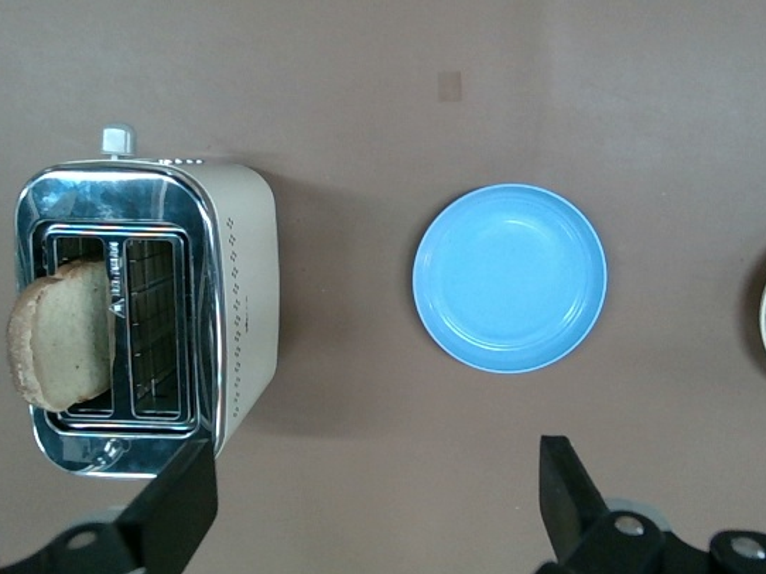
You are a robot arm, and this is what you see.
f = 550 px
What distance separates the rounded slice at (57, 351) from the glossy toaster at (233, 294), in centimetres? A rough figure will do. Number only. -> 13
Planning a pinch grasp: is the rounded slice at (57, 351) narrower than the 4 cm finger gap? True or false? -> False.
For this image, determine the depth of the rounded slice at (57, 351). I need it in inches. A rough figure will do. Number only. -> 15
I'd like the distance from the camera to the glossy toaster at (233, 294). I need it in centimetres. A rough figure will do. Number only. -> 43
